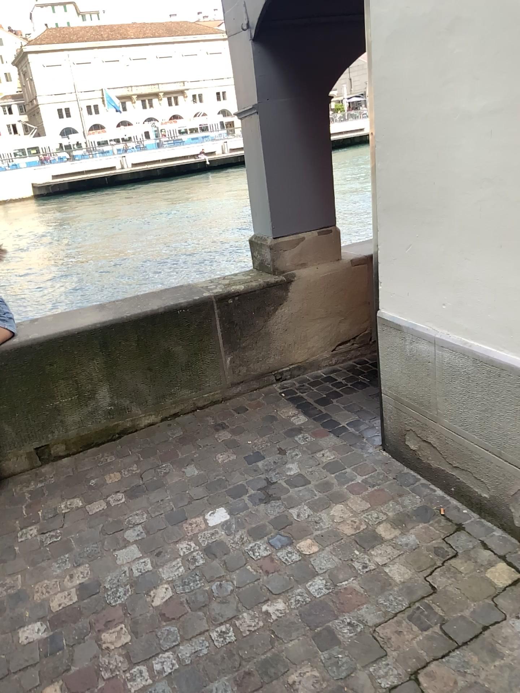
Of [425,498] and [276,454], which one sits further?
[276,454]

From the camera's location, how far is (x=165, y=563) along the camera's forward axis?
2266 mm

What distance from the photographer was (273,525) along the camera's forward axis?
7.89ft

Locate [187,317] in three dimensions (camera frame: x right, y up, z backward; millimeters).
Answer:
(-420, 130, -3359)

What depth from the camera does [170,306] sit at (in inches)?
132

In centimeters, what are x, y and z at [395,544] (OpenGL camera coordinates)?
(52, -78, -219)

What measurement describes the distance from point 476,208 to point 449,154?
0.71 feet

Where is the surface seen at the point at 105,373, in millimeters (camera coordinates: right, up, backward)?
(-858, -194, -3223)

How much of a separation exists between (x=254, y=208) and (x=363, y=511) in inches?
76.1

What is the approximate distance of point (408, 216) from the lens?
2.23 m

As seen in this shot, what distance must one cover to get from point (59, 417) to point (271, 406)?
47.1 inches

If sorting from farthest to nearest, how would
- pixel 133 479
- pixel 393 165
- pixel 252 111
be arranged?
pixel 252 111, pixel 133 479, pixel 393 165

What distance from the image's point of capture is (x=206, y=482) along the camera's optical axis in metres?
2.78

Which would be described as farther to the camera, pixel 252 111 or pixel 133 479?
pixel 252 111

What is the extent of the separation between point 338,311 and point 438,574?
206 centimetres

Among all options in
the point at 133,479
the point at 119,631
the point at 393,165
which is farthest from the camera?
the point at 133,479

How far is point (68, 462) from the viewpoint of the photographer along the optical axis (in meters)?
3.13

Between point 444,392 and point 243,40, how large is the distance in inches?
90.8

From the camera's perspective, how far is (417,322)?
232 centimetres

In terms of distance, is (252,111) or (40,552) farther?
(252,111)

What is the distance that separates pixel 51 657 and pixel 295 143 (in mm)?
2851

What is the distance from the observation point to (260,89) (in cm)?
327

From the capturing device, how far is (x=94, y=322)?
10.5ft
